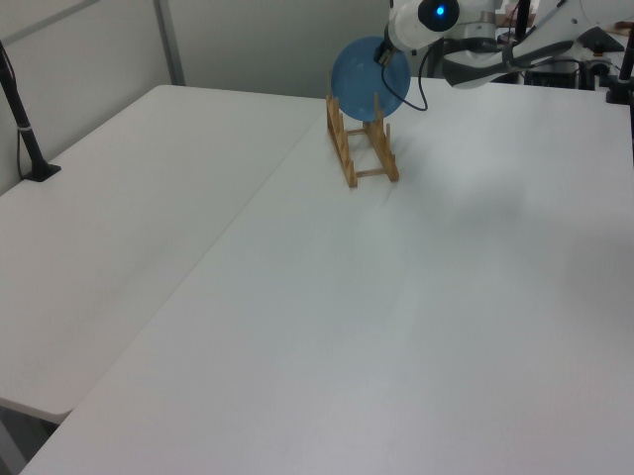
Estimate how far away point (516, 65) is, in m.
1.07
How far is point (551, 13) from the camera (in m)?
0.97
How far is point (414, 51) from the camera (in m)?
1.23
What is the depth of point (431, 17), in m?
1.07
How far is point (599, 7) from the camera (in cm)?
90.8
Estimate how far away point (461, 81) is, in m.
1.15
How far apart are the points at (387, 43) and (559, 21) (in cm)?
39.9
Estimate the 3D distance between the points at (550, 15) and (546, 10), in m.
0.01
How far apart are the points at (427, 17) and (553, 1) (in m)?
0.21
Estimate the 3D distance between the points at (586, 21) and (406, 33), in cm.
32.2
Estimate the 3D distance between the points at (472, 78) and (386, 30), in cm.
23.8
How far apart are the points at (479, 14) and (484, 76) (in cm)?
11.2
